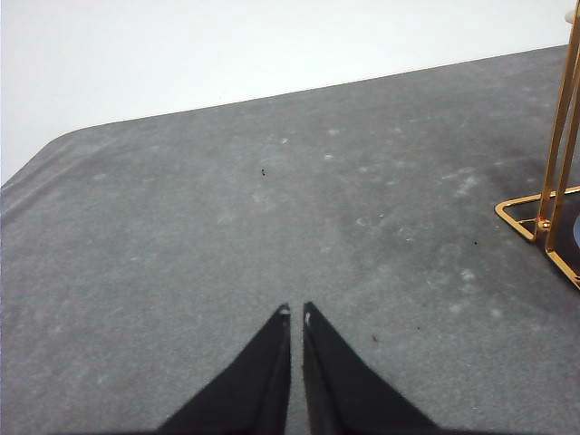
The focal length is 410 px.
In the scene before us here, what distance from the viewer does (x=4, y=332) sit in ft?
1.034

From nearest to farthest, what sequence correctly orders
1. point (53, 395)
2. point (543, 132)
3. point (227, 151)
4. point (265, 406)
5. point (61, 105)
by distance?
point (265, 406) < point (53, 395) < point (543, 132) < point (227, 151) < point (61, 105)

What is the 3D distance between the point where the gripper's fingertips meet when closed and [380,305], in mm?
171

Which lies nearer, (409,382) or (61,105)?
(409,382)

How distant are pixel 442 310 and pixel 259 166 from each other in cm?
28.6

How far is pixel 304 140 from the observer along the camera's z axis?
0.533 meters

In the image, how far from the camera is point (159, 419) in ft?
0.776

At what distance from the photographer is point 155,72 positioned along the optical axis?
2.197 ft

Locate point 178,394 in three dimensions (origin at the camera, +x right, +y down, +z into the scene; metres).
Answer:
(-0.071, 0.106, 0.248)

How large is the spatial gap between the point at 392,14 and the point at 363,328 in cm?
56.2

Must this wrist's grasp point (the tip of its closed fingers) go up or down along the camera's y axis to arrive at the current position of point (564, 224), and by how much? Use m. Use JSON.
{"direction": "up", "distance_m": 0.025}

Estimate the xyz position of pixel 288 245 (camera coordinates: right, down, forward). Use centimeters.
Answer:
(-0.7, 2.3, 35.3)

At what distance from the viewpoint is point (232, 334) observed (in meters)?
0.280

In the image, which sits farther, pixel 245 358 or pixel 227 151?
pixel 227 151

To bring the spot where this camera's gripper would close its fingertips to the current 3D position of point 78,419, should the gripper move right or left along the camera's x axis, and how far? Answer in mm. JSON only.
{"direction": "left", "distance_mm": 130}

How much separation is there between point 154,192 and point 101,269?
13.2cm

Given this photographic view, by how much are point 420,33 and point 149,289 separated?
23.18 inches

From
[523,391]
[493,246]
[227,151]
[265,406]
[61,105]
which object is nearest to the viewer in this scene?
[265,406]

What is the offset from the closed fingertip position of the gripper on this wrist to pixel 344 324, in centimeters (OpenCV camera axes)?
(3.1, 4.1, 14.9)

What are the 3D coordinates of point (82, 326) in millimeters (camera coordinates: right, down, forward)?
(-160, 81, 308)

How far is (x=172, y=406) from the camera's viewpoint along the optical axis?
0.242 metres

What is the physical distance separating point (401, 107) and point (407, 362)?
1.359ft

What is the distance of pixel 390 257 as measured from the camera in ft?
1.052

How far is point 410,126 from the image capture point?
0.515 metres

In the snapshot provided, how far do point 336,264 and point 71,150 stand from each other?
0.505m

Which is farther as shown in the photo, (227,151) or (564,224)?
(227,151)

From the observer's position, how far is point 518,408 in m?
0.211
